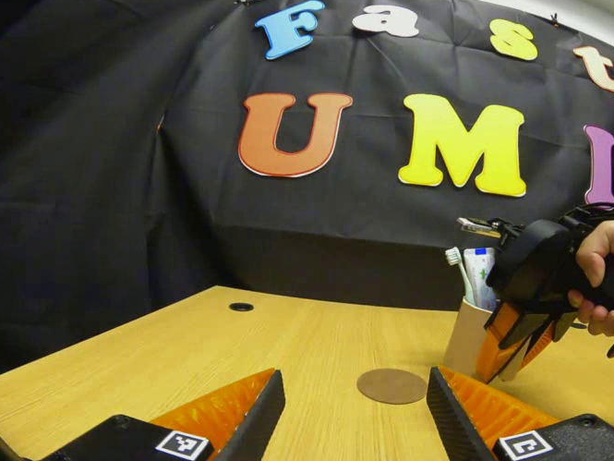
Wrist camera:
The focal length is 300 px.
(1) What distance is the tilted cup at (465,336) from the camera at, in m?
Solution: The tilted cup at (465,336) sits about 0.291m away.
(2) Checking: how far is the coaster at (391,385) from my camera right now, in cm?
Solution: The coaster at (391,385) sits about 30.6cm away.
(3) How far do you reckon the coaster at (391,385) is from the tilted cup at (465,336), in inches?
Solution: approx 4.5in
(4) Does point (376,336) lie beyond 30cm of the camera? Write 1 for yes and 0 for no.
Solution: 1
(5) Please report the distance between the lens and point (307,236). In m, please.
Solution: That's 0.713m.
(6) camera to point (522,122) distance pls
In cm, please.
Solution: Its depth is about 63.6cm.
